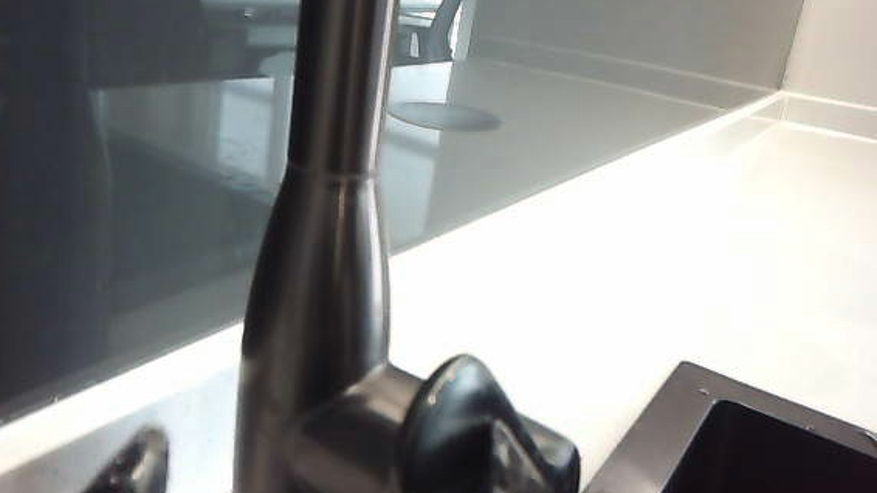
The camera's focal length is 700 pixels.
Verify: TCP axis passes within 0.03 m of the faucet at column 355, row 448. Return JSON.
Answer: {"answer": false}
